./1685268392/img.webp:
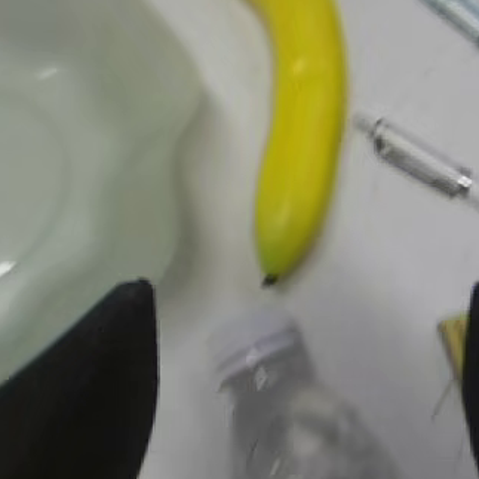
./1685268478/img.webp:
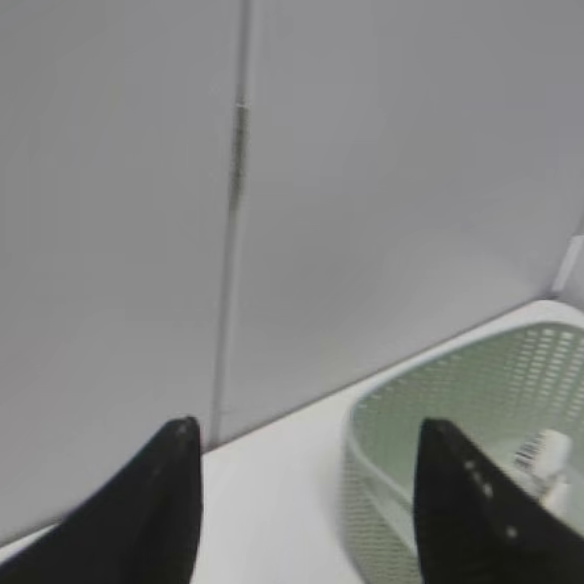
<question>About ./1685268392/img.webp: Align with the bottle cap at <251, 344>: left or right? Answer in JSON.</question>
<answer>{"estimate": "left"}</answer>
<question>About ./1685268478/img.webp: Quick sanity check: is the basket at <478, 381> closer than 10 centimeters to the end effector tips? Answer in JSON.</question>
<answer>{"estimate": false}</answer>
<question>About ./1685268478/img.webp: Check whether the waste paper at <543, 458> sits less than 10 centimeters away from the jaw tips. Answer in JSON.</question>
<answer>{"estimate": false}</answer>
